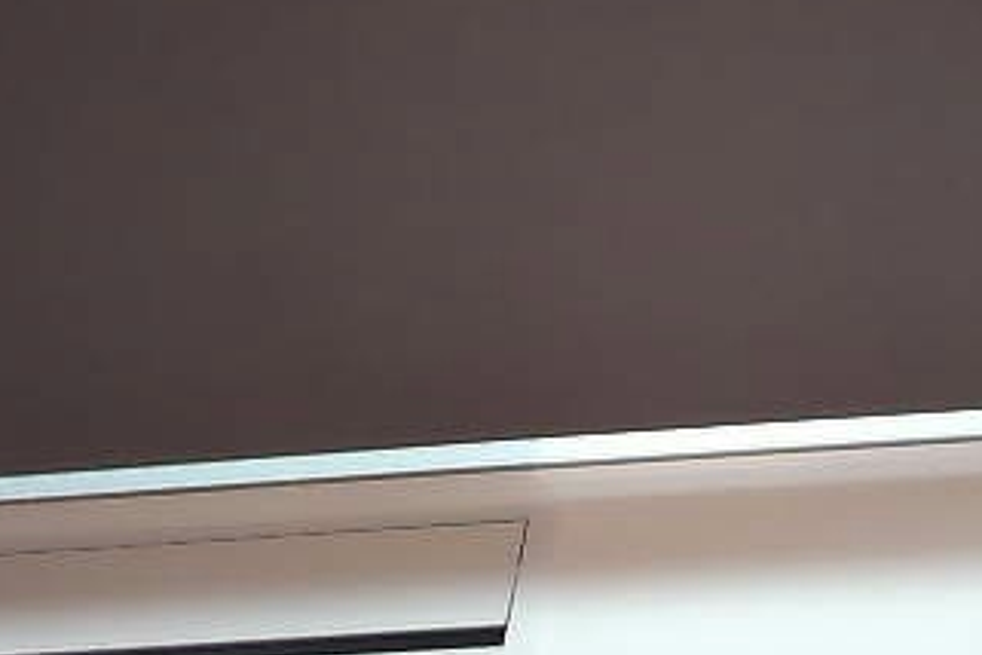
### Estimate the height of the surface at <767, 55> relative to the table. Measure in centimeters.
About 21.4 centimeters

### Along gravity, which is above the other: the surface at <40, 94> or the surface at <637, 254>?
The surface at <40, 94>

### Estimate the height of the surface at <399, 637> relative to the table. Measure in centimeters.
About 0.0 centimeters

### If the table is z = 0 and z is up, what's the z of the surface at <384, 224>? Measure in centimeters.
About 14.7 centimeters

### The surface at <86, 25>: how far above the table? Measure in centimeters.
About 25.1 centimeters

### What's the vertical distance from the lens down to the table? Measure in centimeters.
About 35.7 centimeters

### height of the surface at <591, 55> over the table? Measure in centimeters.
About 22.0 centimeters

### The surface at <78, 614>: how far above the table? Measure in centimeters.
About 0.0 centimeters

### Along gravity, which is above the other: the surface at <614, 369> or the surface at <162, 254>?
The surface at <162, 254>

